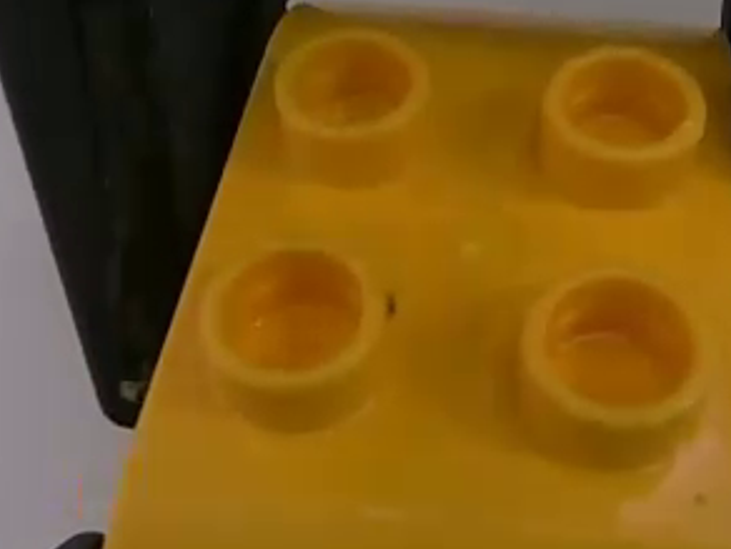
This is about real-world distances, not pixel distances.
(1) Distance of the spot at pixel 241,199 relative to the spot at pixel 171,460?
Solution: Roughly 0.019 m
(2) In this picture, how far from the camera is the spot at pixel 476,26?
Solution: Roughly 0.071 m
(3) Relative to the camera, is the spot at pixel 241,199 nearer than the spot at pixel 53,429? Yes or no?
Solution: Yes
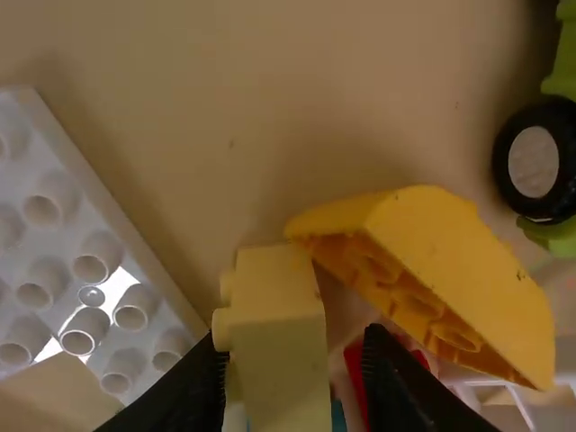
(4) Distance of the spot at pixel 12,272 relative to the spot at pixel 96,389?
Solution: Roughly 0.053 m
(5) In this picture, how far from the camera is the spot at pixel 238,207?
Solution: Roughly 0.097 m
(6) Relative to the camera, is the spot at pixel 96,389 nearer than the spot at pixel 219,124? Yes or no?
Solution: No
